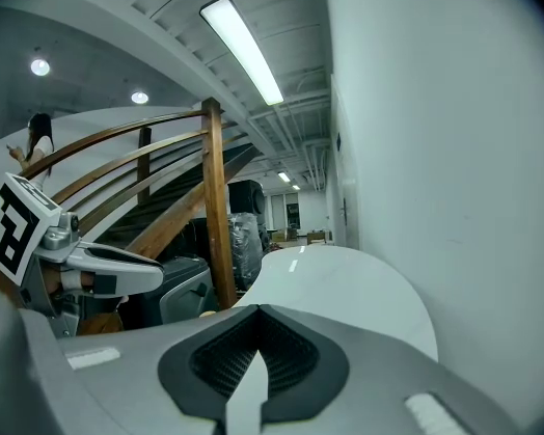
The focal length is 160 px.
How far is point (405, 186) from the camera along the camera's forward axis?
1.395ft

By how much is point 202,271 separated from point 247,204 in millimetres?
1678

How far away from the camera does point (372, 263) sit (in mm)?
602

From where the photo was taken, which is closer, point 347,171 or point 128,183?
point 347,171

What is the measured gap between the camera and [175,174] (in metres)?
2.418

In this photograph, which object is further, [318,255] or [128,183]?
[128,183]

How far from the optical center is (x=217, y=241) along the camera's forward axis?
1365 mm

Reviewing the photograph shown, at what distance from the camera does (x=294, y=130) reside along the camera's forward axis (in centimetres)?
240.6

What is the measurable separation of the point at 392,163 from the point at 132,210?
244.1cm

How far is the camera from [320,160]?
10.392 ft

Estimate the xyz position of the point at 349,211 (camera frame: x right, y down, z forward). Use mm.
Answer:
(809, -73, 1577)

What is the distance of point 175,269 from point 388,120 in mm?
1343

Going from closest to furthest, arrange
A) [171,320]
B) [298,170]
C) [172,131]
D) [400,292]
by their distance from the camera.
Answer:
[400,292]
[171,320]
[172,131]
[298,170]

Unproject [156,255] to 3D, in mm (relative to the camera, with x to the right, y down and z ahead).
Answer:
(-776, 248, 882)

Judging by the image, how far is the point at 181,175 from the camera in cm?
236.6

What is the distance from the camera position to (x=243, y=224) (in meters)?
1.862

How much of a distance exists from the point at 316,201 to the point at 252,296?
3.905 meters

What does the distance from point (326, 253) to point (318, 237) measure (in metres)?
3.341

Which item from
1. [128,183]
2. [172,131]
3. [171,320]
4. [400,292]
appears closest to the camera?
[400,292]

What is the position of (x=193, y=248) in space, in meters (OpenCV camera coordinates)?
(-0.901, 0.351, 1.659)

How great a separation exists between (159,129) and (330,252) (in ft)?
9.879

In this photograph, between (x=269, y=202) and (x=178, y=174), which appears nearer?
(x=178, y=174)

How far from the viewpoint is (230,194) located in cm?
269.1
